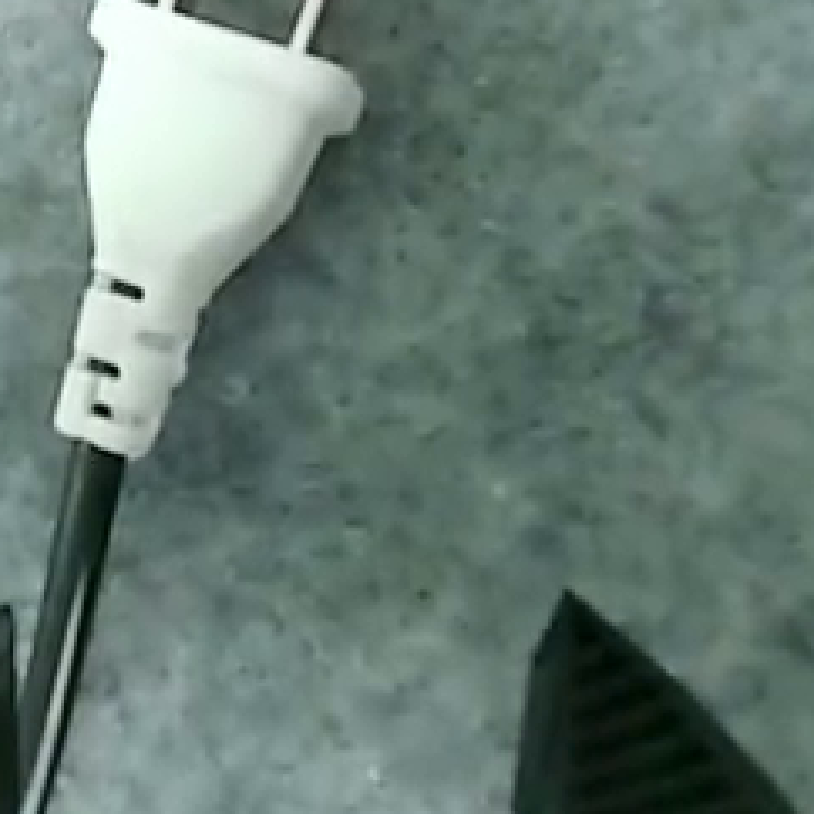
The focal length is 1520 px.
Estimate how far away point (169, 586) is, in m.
0.146
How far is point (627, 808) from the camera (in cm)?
9.8
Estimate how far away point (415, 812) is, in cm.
14.2
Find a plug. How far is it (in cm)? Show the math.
Location: (210, 119)
Edges: (85, 148), (309, 168)
Span in the image = sqrt((309 - 85)**2 + (168 - 148)**2) = 225 px
Physical span ~ 2.0 cm
Distance from the camera = focal length * physical span / span in the image = 1520 * 2.0 / 225 = 13.5 cm
